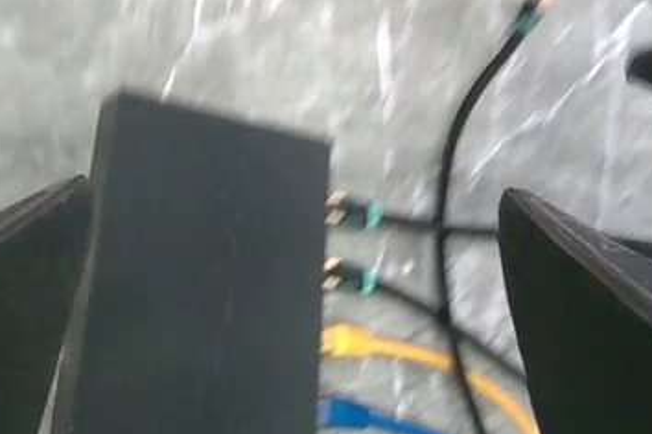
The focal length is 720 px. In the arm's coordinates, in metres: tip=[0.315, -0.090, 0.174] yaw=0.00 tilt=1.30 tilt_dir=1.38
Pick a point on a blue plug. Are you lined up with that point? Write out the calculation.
Blue plug: pixel (358, 414)
Spot straight below the gripper: (70, 281)
Gap right in the picture ≈ 0.126 m
Gap up in the picture ≈ -0.048 m
Picture right, in the arm's axes = (cos(yaw), sin(yaw)) = (cos(0.00), sin(0.00)) = (1.000, 0.000)
Picture up, in the arm's axes = (-sin(yaw), cos(yaw)) = (0.000, 1.000)
Move = gap right · picture right + gap up · picture up = 0.126 · (1.000, 0.000) + (-0.048) · (0.000, 1.000) = (0.126, -0.048) m
Goal = tip + move = (0.315, -0.090) + (0.126, -0.048) = (0.441, -0.138) m
Length of the move = √(0.126² + (-0.048)²) = 0.135 m
Lined up (within 0.02 m)? 0.135 ≥ 0.02, so no
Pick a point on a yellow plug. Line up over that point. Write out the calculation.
Yellow plug: pixel (352, 344)
Spot straight below the gripper: (70, 281)
Gap right in the picture ≈ 0.122 m
Gap up in the picture ≈ -0.019 m
Picture right, in the arm's axes = (cos(yaw), sin(yaw)) = (cos(0.00), sin(0.00)) = (1.000, 0.000)
Picture up, in the arm's axes = (-sin(yaw), cos(yaw)) = (0.000, 1.000)
Move = gap right · picture right + gap up · picture up = 0.122 · (1.000, 0.000) + (-0.019) · (0.000, 1.000) = (0.122, -0.019) m
Goal = tip + move = (0.315, -0.090) + (0.122, -0.019) = (0.437, -0.109) m
Length of the move = √(0.122² + (-0.019)²) = 0.123 m
Lined up before the move (within 0.02 m)? 0.123 ≥ 0.02, so no
